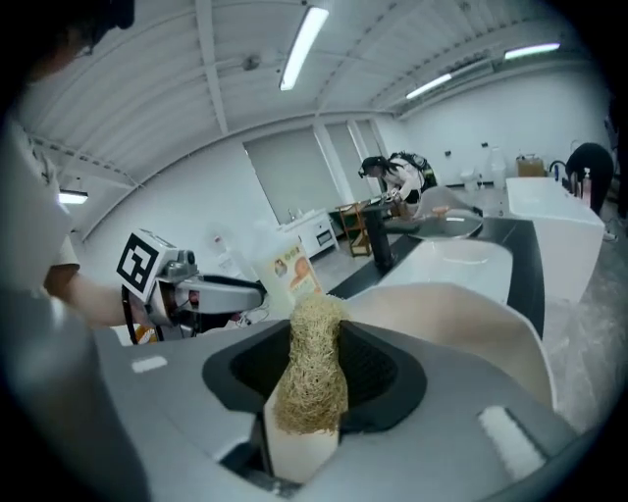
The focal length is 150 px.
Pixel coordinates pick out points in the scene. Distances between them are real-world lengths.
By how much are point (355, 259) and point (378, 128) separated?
3.645 metres

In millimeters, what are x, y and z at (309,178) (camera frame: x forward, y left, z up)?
(2862, 152, 1408)

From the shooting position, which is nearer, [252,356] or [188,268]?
[252,356]

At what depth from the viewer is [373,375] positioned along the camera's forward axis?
0.063 m

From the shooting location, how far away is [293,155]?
8.759 ft

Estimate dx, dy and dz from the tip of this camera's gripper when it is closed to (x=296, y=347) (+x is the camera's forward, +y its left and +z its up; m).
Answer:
(-0.010, 0.008, -0.022)

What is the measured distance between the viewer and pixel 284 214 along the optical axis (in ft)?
9.044

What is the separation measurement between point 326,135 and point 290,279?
353.2 cm

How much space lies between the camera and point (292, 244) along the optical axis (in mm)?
268

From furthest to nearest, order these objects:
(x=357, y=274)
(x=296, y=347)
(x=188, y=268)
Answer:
(x=357, y=274) → (x=188, y=268) → (x=296, y=347)

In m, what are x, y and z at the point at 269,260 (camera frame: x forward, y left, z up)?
(0.240, 0.080, -0.022)

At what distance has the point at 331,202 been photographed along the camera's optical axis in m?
3.121

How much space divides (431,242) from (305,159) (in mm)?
3015

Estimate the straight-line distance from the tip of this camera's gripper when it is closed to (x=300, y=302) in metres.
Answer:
0.012

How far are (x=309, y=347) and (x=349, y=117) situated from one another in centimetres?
441.4

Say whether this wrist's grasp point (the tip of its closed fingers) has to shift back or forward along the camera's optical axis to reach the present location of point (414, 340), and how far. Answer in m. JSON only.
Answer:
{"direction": "back", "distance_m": 0.041}

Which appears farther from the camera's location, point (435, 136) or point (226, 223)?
point (435, 136)

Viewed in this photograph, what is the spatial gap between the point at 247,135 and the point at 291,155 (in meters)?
0.931

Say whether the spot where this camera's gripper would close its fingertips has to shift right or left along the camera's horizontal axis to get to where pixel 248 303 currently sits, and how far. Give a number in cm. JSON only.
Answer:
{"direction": "left", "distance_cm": 8.0}

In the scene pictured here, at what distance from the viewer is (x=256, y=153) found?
2.392 m

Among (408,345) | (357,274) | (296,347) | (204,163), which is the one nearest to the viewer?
(408,345)

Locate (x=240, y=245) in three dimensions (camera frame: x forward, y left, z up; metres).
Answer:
(2.448, 1.351, 0.033)

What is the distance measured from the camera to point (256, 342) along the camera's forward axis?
67mm

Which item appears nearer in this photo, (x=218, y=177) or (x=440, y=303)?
(x=440, y=303)

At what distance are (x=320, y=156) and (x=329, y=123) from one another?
35.76 inches

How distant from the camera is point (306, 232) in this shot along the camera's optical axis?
241.9 cm

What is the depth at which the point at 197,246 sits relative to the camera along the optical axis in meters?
2.122
